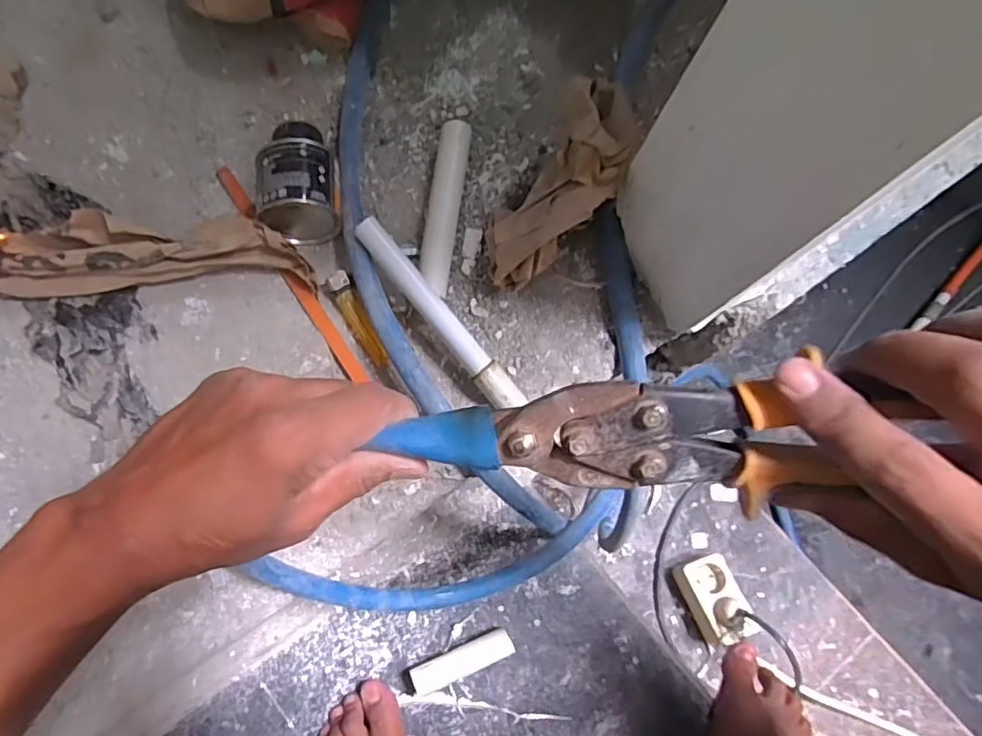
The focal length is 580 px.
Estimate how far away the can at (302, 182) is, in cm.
46.7
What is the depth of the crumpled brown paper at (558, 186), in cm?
43.5
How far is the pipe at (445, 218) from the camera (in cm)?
48.2
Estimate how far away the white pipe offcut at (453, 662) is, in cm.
55.7
